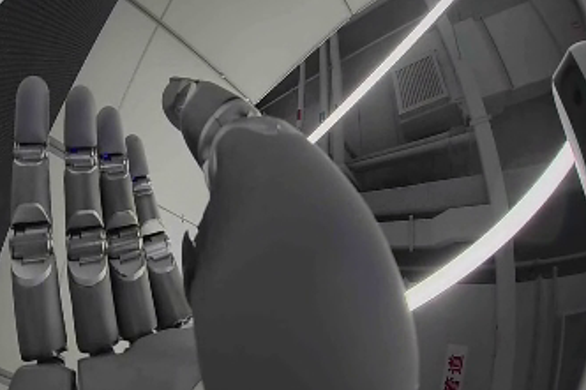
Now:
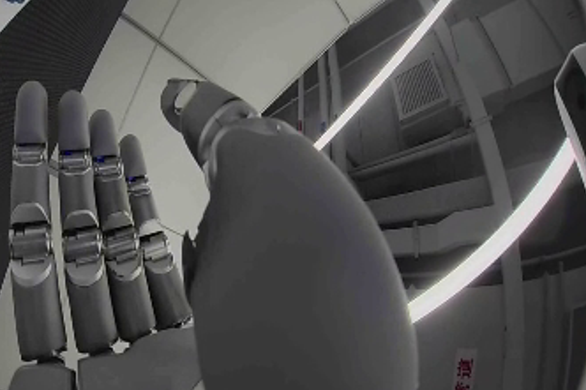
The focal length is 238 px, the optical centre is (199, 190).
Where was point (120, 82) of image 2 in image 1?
[121, 61]
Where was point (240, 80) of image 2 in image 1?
[242, 66]
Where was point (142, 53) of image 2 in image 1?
[142, 34]
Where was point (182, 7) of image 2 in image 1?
out of view
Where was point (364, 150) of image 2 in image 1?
[363, 142]
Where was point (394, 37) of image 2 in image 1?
[397, 32]
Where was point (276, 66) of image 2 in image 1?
[277, 51]
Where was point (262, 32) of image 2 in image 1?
[263, 17]
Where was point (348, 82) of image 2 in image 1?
[349, 73]
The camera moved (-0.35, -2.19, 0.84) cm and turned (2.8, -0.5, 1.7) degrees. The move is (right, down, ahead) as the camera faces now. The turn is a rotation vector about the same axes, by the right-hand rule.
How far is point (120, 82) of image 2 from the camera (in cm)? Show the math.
Match in image 1: (121, 61)
Lens distortion: too large to triangulate
Depth ~ 162.4 cm
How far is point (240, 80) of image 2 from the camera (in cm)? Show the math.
Match in image 1: (242, 66)
Lens distortion: too large to triangulate
Depth ~ 173.4 cm
